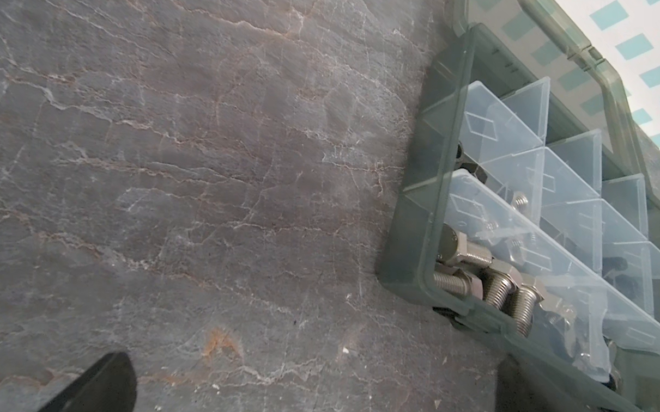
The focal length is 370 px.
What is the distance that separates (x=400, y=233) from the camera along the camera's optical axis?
237 millimetres

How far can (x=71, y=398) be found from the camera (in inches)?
3.12

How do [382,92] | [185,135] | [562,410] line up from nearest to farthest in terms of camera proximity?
[562,410], [185,135], [382,92]

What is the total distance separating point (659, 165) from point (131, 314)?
2.244ft

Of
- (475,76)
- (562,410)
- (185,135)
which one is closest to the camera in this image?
(562,410)

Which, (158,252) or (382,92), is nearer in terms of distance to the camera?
(158,252)

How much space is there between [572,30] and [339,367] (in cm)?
47.5

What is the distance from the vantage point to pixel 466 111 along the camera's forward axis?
26.1cm

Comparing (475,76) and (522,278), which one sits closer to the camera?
(522,278)

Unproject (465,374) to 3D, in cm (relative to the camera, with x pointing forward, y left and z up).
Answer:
(26.8, -9.2, -10.6)

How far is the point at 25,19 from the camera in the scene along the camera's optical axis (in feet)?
0.515

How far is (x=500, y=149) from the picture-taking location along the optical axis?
284 mm

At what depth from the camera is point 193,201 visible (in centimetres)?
18.7

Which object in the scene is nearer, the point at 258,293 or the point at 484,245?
the point at 258,293

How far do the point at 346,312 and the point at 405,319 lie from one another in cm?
4.6

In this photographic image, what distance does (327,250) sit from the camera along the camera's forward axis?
225 mm

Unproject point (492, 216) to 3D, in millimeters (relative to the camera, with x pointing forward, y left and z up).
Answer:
(243, -104, -5)

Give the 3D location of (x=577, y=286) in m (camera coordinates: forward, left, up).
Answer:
(0.281, -0.178, -0.052)

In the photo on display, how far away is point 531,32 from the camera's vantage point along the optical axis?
0.413 m

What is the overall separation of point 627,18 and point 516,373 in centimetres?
55.3

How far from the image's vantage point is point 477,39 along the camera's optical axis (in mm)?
266

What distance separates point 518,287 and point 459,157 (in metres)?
0.098

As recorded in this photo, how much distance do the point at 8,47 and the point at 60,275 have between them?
0.328ft
